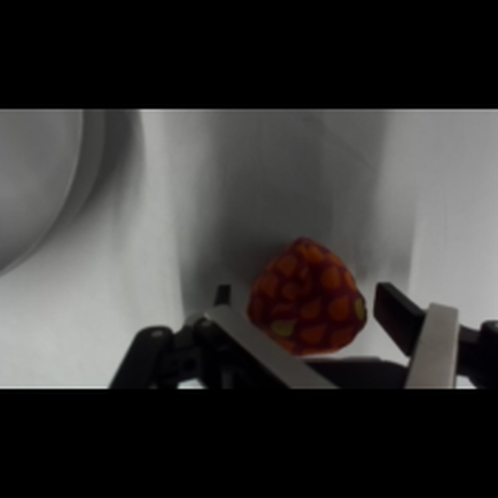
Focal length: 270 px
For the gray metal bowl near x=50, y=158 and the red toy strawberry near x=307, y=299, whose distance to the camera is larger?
The gray metal bowl.

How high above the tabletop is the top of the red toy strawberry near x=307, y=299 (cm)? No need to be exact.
5 centimetres.

